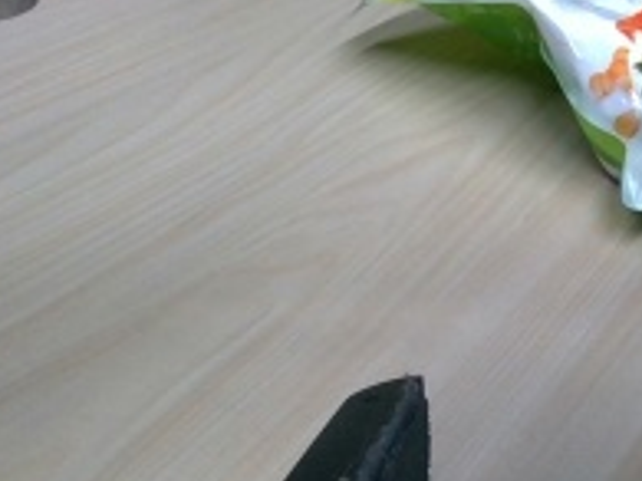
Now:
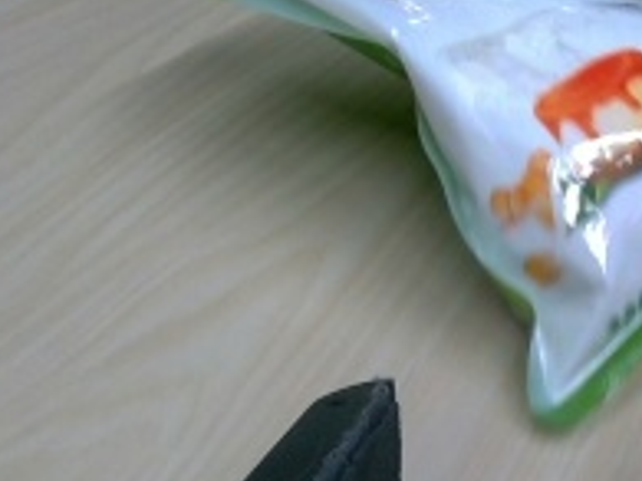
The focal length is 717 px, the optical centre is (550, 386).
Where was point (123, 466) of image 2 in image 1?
[353, 239]
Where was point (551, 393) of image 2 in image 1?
[637, 206]
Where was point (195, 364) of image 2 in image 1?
[394, 191]
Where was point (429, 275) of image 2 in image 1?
[548, 152]
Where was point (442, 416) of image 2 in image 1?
[558, 227]
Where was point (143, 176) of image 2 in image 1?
[349, 91]
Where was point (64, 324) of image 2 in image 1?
[308, 167]
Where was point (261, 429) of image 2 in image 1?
[439, 226]
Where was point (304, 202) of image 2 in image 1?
[460, 109]
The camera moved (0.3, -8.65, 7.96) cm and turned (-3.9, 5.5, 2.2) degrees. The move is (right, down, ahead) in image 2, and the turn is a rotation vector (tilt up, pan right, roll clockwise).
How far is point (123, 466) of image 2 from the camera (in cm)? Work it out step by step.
Same point in image 1: (353, 239)
Lens distortion: small
Corrected for the turn = (353, 239) rotated by (3.9, -5.5, -2.2) degrees = (266, 191)
Shift in y = 191 - 466 = -275 px
Pixels from centre = 191 - 386 = -195 px
Depth = (focal length * move down - pixels from centre * move ahead) / shift = (717 * (-8.65) - (-195) * 7.96) / (-275) = (-6202.05 - (-1552.2)) / (-275) = -4649.85 / (-275) = 16.9 cm
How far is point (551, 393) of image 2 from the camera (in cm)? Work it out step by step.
Same point in image 1: (637, 206)
Lens distortion: small
Corrected for the turn = (637, 206) rotated by (3.9, -5.5, -2.2) degrees = (561, 153)
Shift in y = 153 - 393 = -240 px
Pixels from centre = 153 - 386 = -233 px
Depth = (focal length * move down - pixels from centre * move ahead) / shift = (717 * (-8.65) - (-233) * 7.96) / (-240) = (-6202.05 - (-1854.68)) / (-240) = -4347.37 / (-240) = 18.1 cm
